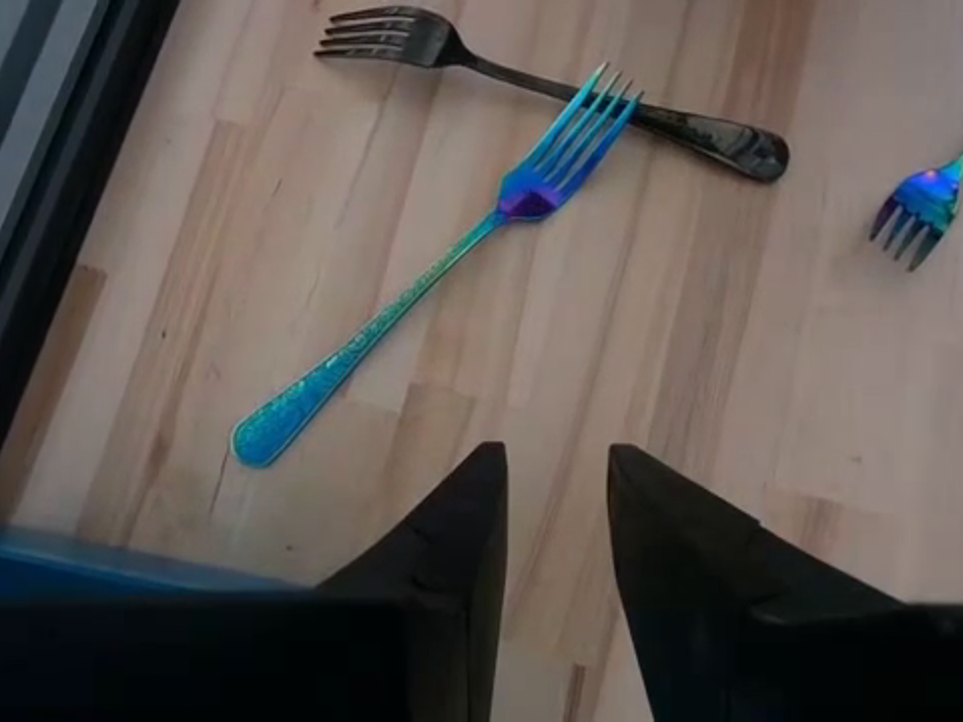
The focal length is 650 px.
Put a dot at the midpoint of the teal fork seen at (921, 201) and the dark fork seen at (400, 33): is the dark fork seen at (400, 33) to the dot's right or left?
left

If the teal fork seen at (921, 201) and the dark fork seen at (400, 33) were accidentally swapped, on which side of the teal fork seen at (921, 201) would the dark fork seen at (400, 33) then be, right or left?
right

